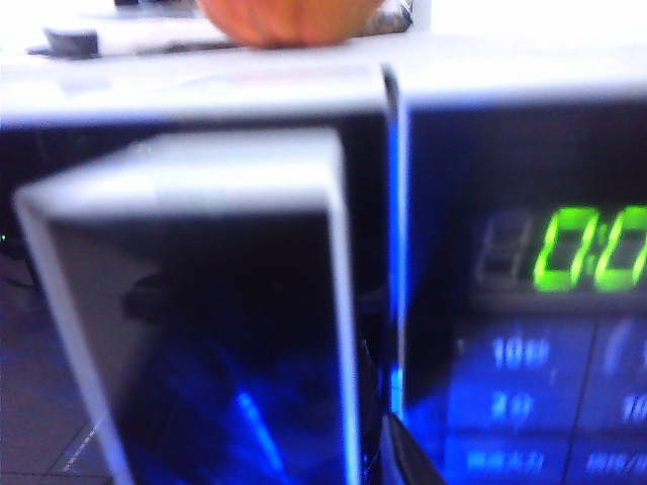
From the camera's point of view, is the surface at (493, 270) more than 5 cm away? Yes
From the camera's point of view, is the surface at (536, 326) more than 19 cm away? No
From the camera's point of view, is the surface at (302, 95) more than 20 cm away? No
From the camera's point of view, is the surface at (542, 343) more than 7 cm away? Yes
